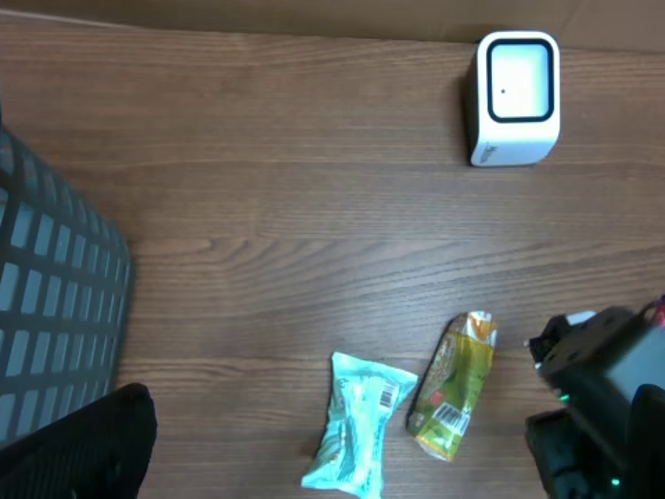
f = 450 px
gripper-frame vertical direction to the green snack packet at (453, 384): down
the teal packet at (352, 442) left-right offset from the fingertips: 3.0 centimetres to the left
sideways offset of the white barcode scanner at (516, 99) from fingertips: 13.6 centimetres to the right
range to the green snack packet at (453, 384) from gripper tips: 34.8 centimetres
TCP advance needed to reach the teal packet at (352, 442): 22.3 centimetres
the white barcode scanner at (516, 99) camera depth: 46.7 centimetres
